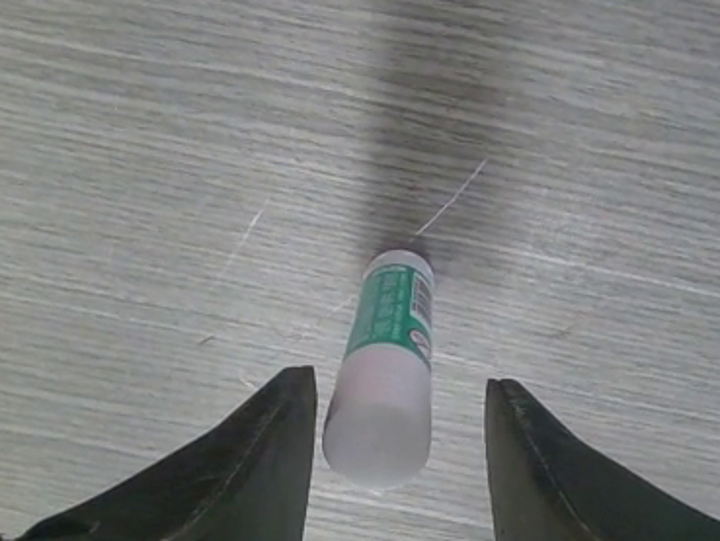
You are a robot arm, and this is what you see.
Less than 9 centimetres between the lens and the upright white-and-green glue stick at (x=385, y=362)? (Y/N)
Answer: N
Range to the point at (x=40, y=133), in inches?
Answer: 8.2 inches.
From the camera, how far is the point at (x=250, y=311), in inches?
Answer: 8.7 inches.
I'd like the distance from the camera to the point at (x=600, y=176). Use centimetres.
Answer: 19.8 centimetres, roughly.
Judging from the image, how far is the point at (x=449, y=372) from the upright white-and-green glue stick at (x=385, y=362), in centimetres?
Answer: 7.9 centimetres or so.
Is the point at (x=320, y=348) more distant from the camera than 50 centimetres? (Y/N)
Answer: N
